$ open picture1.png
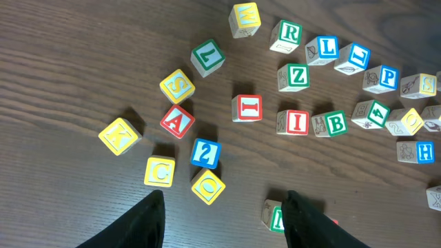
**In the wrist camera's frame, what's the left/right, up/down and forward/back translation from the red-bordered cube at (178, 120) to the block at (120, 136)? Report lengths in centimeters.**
left 5.9 cm, down 1.8 cm, back 1.3 cm

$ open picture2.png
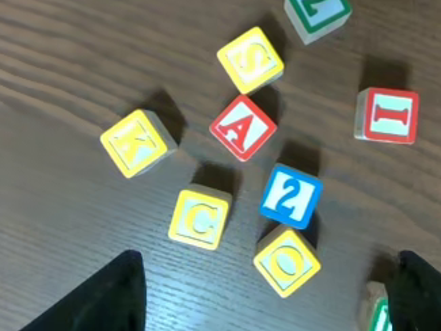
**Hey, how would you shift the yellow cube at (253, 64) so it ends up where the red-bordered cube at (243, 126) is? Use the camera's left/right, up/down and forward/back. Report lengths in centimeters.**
left 0.5 cm, down 3.6 cm, back 0.1 cm

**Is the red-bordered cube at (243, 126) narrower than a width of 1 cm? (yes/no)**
no

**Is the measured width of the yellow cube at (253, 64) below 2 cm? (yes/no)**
no

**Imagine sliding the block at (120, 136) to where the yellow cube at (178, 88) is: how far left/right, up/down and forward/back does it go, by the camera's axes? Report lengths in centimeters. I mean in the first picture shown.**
right 5.9 cm, up 5.4 cm, forward 1.6 cm

